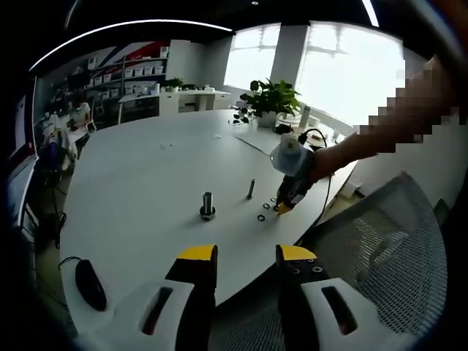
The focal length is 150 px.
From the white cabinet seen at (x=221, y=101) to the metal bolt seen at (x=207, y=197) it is 372.7 cm.
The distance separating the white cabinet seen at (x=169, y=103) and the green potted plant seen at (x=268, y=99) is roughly 250.5 cm.
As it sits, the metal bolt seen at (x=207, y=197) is 6.7 cm tall.
